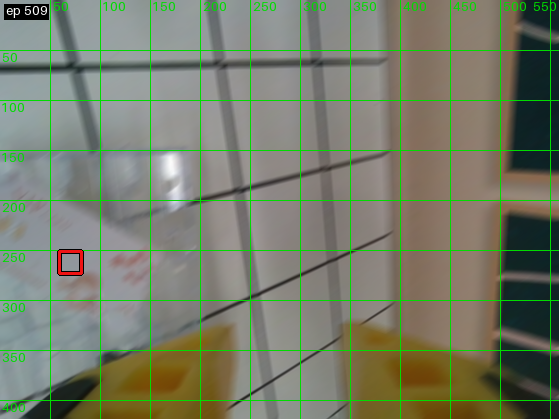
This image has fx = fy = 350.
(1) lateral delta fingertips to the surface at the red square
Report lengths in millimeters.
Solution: 107 mm to the left
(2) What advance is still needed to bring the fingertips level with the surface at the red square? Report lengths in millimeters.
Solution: 74 mm
